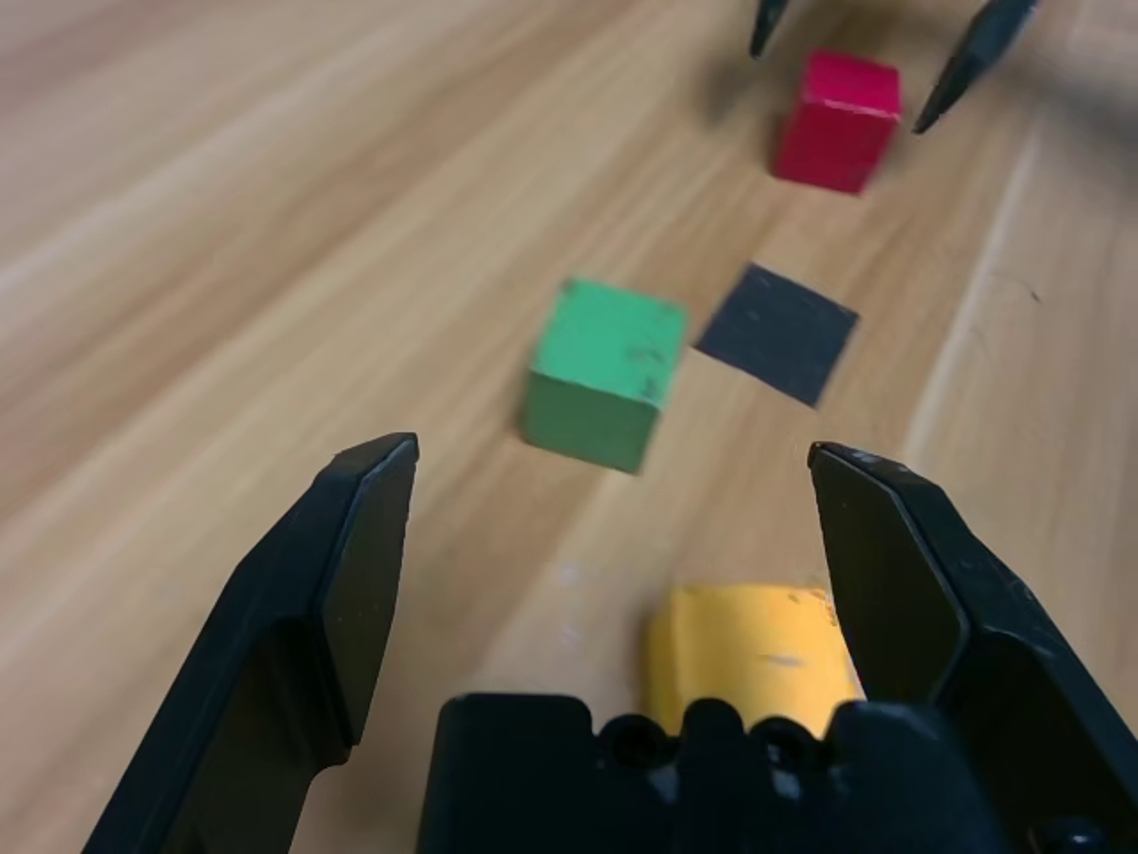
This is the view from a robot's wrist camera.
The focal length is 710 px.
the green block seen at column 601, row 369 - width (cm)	3.8
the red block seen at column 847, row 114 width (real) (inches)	1.6
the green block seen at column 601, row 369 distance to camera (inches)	7.8
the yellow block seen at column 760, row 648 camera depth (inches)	6.2
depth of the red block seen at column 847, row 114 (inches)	11.1
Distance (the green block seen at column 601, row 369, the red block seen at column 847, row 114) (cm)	17.3
